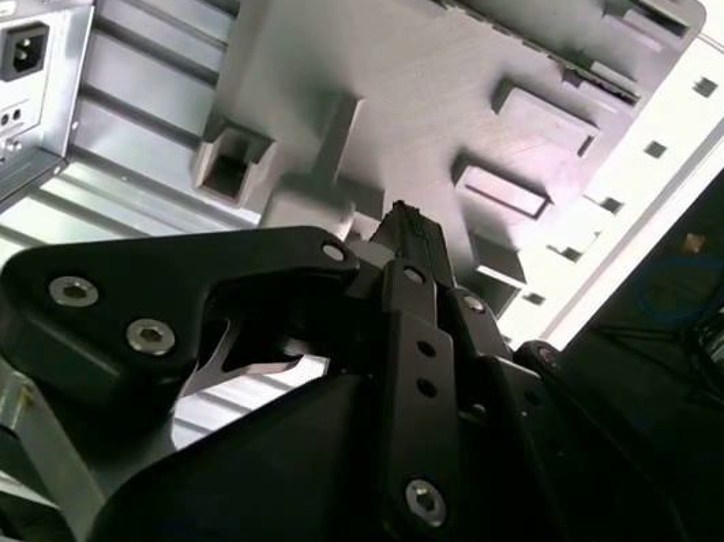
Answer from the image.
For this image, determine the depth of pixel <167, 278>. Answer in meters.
About 0.088 m

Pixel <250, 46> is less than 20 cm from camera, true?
Nope

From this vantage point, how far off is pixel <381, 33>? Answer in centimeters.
About 27.9 cm

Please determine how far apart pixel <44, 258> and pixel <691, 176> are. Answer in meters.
About 0.344 m

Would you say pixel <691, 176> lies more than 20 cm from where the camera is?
Yep

